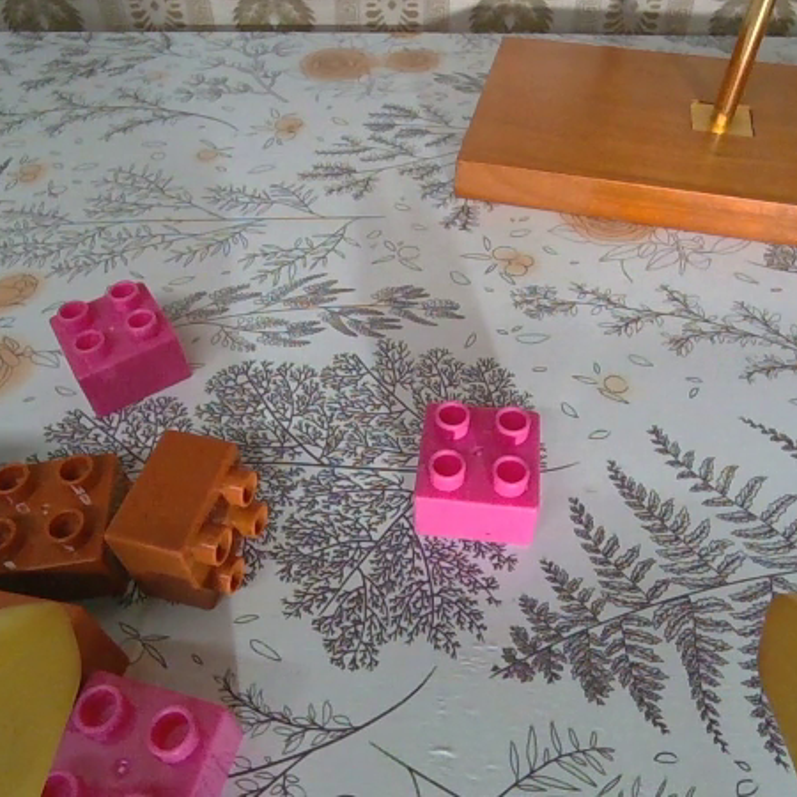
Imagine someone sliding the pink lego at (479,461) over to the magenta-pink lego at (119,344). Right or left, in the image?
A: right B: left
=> B
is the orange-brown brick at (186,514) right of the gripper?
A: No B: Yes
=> A
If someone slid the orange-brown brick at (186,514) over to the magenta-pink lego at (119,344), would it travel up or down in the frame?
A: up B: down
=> A
